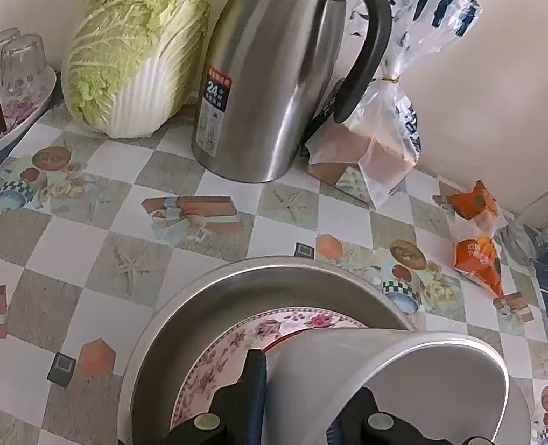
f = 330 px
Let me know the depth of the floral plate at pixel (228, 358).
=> 197 mm, roughly.
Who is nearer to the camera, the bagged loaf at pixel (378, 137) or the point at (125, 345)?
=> The point at (125, 345).
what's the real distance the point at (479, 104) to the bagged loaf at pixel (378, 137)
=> ~230 mm
